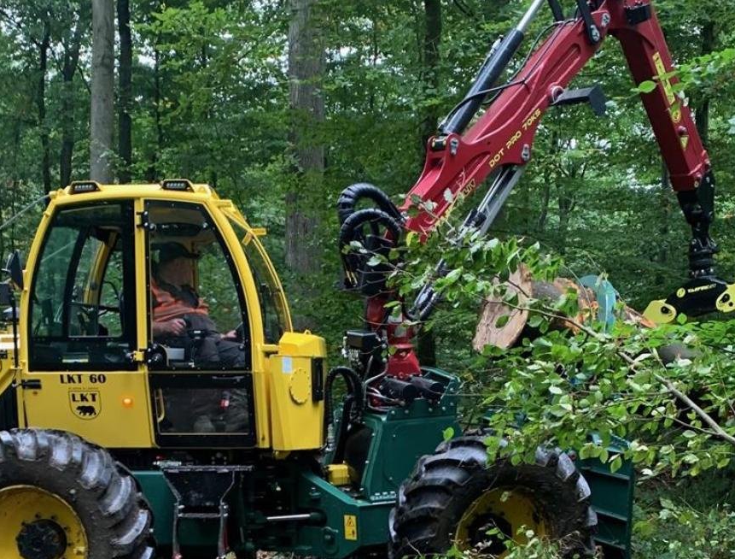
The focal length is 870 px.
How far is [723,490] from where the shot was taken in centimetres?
769

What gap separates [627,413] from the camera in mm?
3087

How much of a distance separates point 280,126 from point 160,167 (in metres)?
4.94

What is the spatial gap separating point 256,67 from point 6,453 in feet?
26.0

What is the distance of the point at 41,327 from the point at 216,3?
34.2 feet

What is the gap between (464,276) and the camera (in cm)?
316

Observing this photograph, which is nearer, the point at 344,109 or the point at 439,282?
the point at 439,282

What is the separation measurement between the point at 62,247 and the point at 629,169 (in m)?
8.30

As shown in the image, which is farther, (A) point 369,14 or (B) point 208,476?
(A) point 369,14

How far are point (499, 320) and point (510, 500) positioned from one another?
245 cm

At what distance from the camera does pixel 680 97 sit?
6641mm

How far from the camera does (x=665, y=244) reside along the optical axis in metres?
10.8

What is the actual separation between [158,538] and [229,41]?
6.23m

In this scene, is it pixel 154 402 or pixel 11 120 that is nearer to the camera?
pixel 154 402

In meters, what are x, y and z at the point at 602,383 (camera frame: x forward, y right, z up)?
(3.08, 0.84, -0.37)

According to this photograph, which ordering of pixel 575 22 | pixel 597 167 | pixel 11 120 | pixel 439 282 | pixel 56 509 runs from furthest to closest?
pixel 11 120 > pixel 597 167 > pixel 575 22 > pixel 56 509 > pixel 439 282

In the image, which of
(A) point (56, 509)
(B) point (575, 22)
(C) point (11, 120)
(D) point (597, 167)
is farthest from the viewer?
(C) point (11, 120)

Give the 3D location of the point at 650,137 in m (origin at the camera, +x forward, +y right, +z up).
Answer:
(10.69, 3.50, 1.76)

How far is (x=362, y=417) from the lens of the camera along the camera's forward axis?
567 cm

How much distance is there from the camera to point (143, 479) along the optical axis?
16.7 feet

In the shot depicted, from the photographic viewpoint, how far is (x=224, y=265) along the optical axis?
17.2 feet

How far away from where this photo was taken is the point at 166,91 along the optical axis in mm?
18152

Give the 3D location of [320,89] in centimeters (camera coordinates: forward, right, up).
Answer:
(947, -51, 207)
